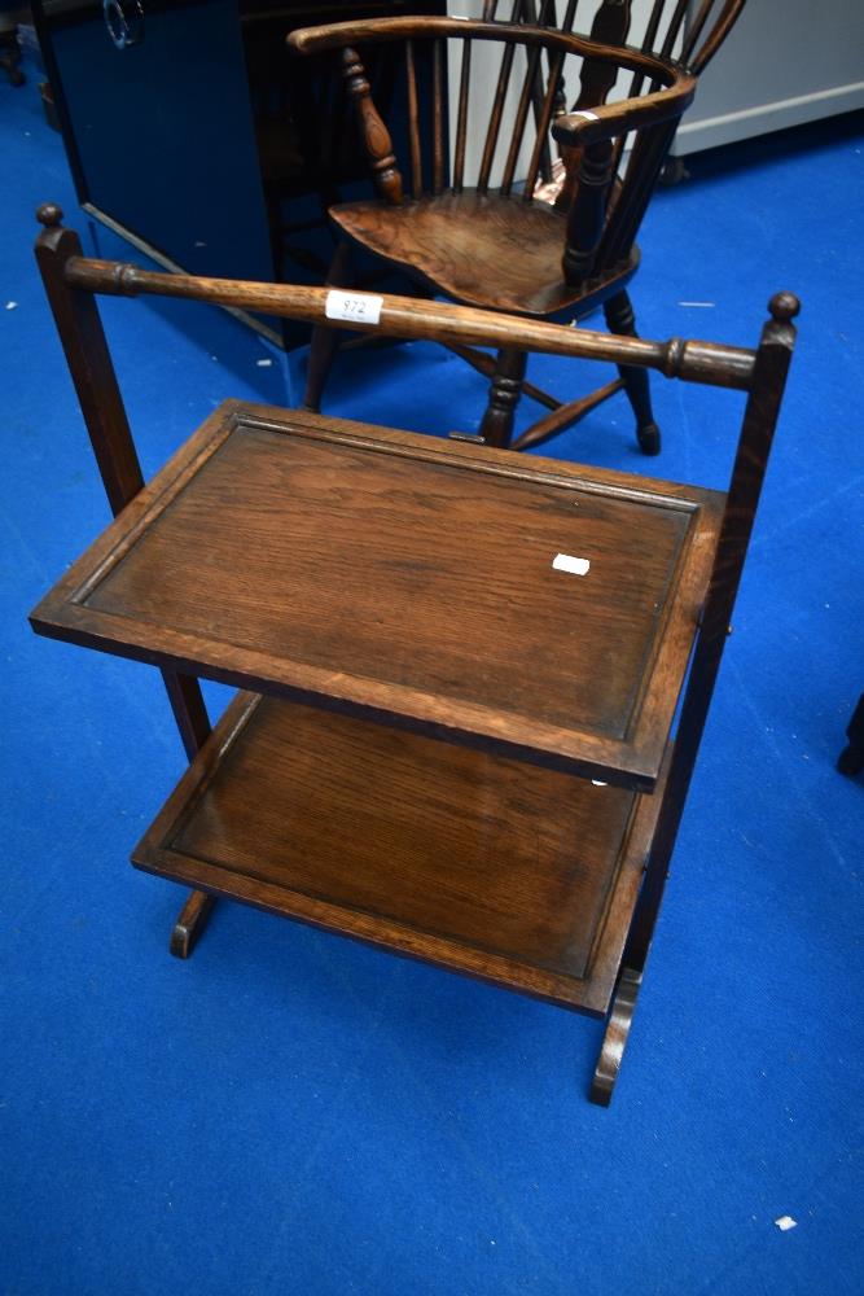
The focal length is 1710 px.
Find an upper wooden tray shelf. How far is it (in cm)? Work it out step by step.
Pixel: (409, 583)
Edge pixels: (99, 542), (694, 625)
Apparent size = sqrt((694 - 99)**2 + (625 - 542)**2) = 601 px
True size ~ 50.6 cm
Depth = focal length * true size / apparent size = 1710 * 50.6 / 601 = 144.0 cm
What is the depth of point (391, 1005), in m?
1.73
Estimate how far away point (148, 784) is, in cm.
194.9
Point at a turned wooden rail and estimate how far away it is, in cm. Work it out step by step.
Pixel: (426, 319)
Edge pixels: (64, 272), (753, 366)
Apparent size = sqrt((753 - 64)**2 + (366 - 272)**2) = 695 px
True size ~ 52.2 cm
Depth = focal length * true size / apparent size = 1710 * 52.2 / 695 = 128.4 cm
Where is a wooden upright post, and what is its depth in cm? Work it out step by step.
Pixel: (113, 467)
Edge pixels: (51, 202), (191, 949)
Apparent size = sqrt((191 - 51)**2 + (949 - 202)**2) = 760 px
True size ~ 64.4 cm
Depth = focal length * true size / apparent size = 1710 * 64.4 / 760 = 144.9 cm
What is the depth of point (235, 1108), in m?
1.65
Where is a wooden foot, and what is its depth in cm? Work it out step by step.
Pixel: (615, 1036)
Edge pixels: (599, 1104), (631, 968)
Apparent size = sqrt((631 - 599)**2 + (1104 - 968)**2) = 140 px
True size ~ 13.6 cm
Depth = focal length * true size / apparent size = 1710 * 13.6 / 140 = 166.1 cm
